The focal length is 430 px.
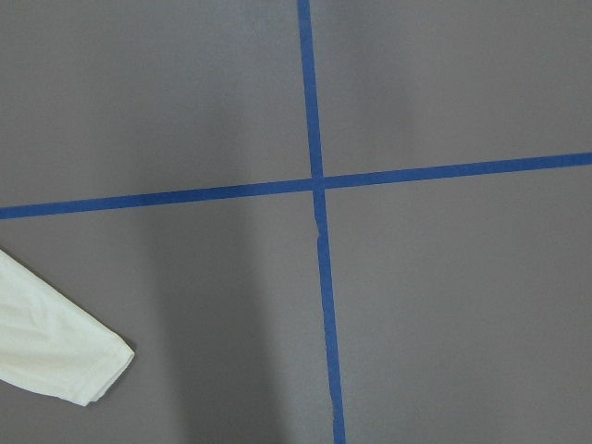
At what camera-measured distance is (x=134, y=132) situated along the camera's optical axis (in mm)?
356

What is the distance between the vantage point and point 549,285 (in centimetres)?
35.1

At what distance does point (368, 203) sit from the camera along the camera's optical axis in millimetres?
352

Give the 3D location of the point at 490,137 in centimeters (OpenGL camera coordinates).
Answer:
(15.6, 6.7, -34.6)

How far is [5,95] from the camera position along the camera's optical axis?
1.176 feet

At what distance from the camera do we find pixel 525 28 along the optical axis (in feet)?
1.11

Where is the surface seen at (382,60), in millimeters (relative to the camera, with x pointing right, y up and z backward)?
(69, 129, -345)

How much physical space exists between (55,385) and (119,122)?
23.1 cm

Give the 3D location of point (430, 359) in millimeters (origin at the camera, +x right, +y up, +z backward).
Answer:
(111, -116, -357)

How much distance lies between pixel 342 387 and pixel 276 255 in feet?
0.41

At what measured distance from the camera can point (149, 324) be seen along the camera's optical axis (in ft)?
1.20

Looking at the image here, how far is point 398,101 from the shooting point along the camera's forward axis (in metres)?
0.35

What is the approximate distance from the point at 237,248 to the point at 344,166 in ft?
0.37

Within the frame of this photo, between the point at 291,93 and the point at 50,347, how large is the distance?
0.975 ft

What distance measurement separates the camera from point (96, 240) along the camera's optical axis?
362 millimetres

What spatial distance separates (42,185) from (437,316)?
13.79 inches

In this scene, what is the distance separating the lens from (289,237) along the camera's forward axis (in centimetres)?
35.6

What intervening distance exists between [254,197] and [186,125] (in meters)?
0.08
